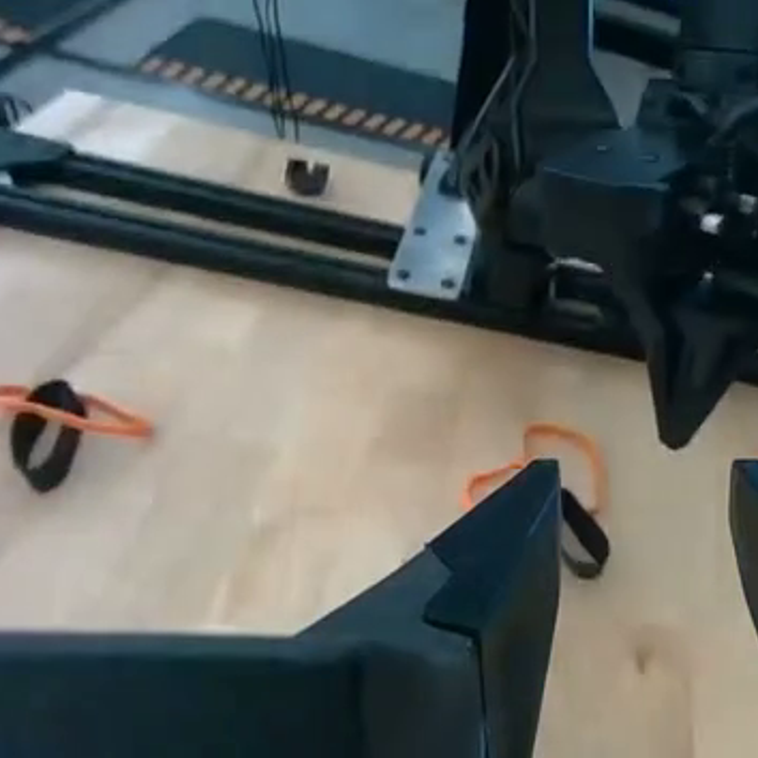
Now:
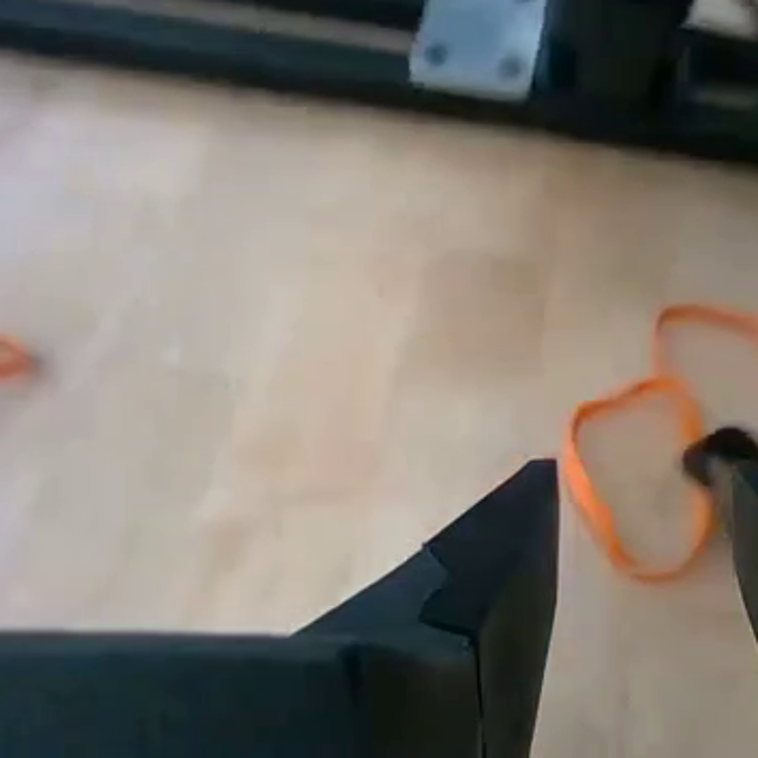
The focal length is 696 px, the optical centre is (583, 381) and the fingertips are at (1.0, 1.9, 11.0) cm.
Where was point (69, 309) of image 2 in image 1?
[170, 403]
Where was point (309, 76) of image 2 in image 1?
[328, 282]
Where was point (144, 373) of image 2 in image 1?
[213, 442]
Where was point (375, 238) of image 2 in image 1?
[360, 377]
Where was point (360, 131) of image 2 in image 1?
[357, 317]
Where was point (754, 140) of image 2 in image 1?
[592, 336]
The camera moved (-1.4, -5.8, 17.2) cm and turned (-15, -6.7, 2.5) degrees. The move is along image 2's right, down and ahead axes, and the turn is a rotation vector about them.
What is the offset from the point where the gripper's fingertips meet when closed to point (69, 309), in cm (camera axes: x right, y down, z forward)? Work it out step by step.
Same point in image 1: (170, 403)
Lens distortion: small
Corrected for the turn = (170, 403) rotated by (15, 6.7, -2.5) degrees = (263, 238)
Parallax in x = 263 - 69 = 194 px
Pixels from centre = 263 - 583 = -320 px
Depth = (focal length * move right - pixels from centre * move ahead) / parallax = (696 * (-1.4) - (-320) * 17.2) / 194 = (-974.4 - (-5504)) / 194 = 4529.6 / 194 = 23.3 cm
Right of the camera ≈ -17.4 cm
Down from the camera ≈ -2.5 cm
Offset = (right, down, depth) - fingertips = (-17.4, -2.5, 23.3) - (1.0, 1.9, 11.0) = (-18.4, -4.4, 12.3) cm
Between the fingers? no
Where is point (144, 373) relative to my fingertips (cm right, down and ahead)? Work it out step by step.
Same point in image 1: (213, 442)
Lens distortion: small
Corrected for the turn = (213, 442) rotated by (15, 6.7, -2.5) degrees = (308, 274)
Parallax in x = 308 - 144 = 164 px
Pixels from centre = 308 - 583 = -275 px
Depth = (focal length * move right - pixels from centre * move ahead) / parallax = (696 * (-1.4) - (-275) * 17.2) / 164 = (-974.4 - (-4730)) / 164 = 3755.6 / 164 = 22.9 cm
Right of the camera ≈ -14.6 cm
Down from the camera ≈ -0.3 cm
Offset = (right, down, depth) - fingertips = (-14.6, -0.3, 22.9) - (1.0, 1.9, 11.0) = (-15.6, -2.2, 11.9) cm
Between the fingers? no
